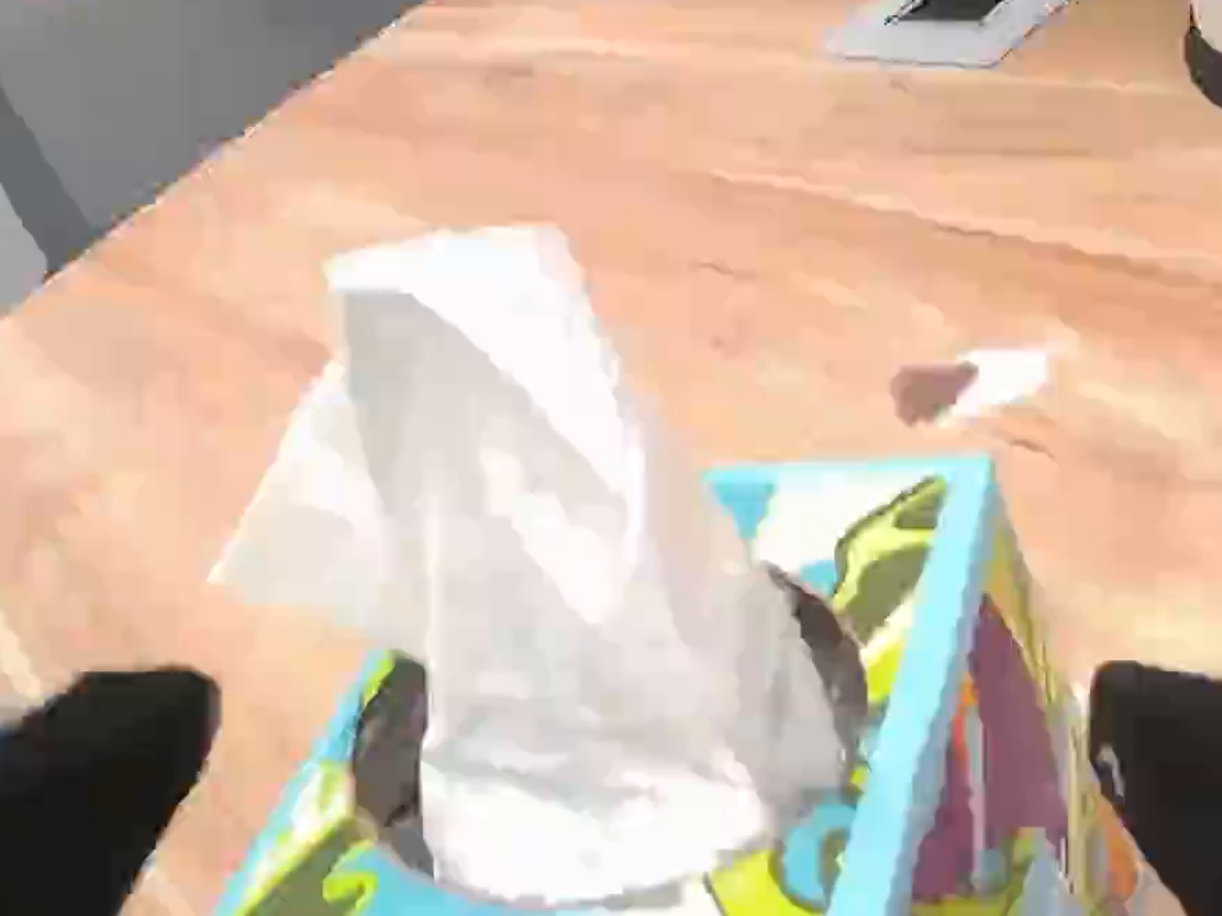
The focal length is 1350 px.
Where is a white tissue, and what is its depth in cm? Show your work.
Position in the image: (476, 495)
Edges: (339, 328), (680, 877)
Span in pixels = sqrt((680 - 339)^2 + (877 - 328)^2) = 646 px
True span ≈ 8.7 cm
Distance = focal length * true span / span in pixels = 1350 * 8.7 / 646 = 18.2 cm
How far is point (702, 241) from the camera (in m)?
0.59
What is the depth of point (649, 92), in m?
0.75
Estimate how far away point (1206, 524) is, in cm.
35.5
